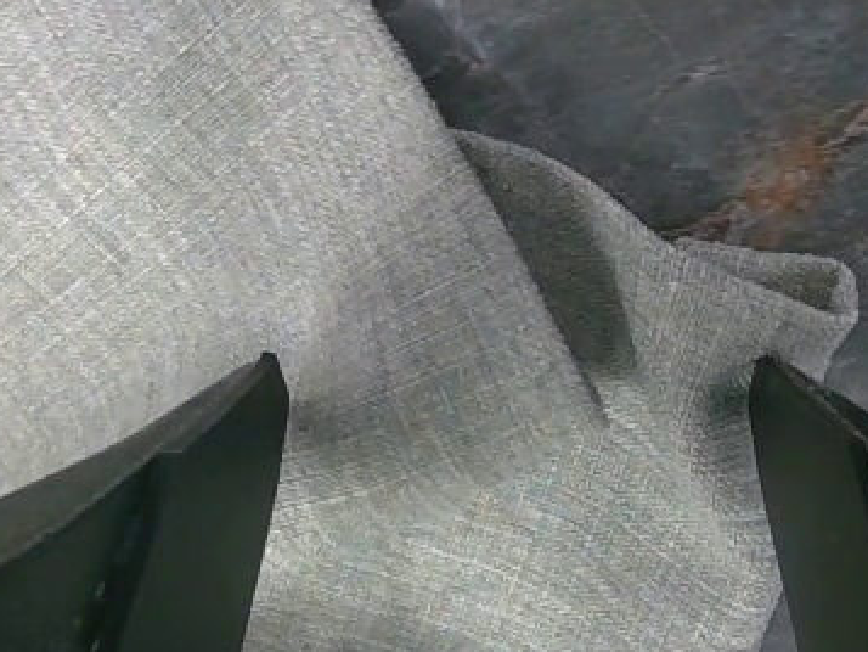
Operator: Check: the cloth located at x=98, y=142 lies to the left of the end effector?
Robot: yes
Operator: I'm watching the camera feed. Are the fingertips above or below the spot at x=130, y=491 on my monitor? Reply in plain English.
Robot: The fingertips appear above the spot at x=130, y=491 in the shot.
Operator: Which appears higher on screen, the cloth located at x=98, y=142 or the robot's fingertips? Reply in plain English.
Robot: In the picture, the cloth located at x=98, y=142 appears higher than the robot's fingertips.
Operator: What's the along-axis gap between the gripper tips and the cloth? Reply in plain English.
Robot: Measured along the approach axis, the fingertips are short of the cloth by 2.0 inches.
